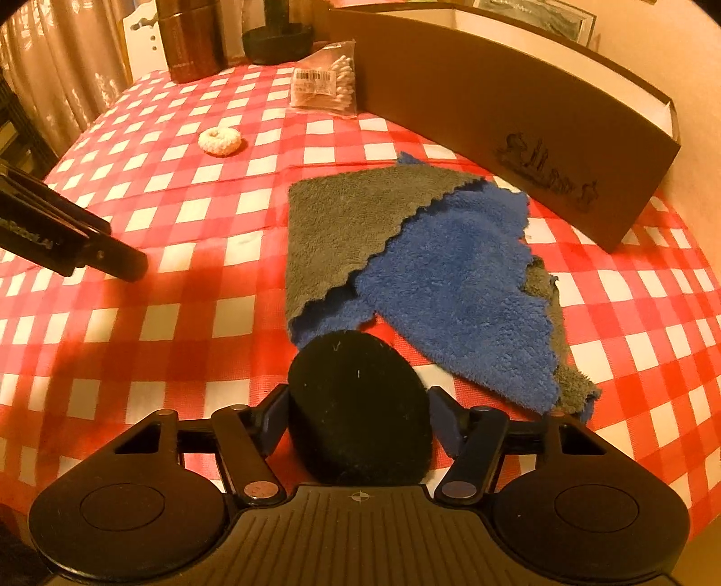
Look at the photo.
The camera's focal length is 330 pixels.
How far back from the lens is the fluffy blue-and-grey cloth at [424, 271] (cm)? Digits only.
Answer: 18.2
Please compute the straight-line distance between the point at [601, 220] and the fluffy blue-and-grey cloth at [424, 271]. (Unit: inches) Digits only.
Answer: 6.4
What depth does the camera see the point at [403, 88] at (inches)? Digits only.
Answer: 10.3
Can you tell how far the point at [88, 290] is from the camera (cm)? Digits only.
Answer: 20.2
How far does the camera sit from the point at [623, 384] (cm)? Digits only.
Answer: 16.1
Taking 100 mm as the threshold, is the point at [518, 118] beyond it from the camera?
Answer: Yes
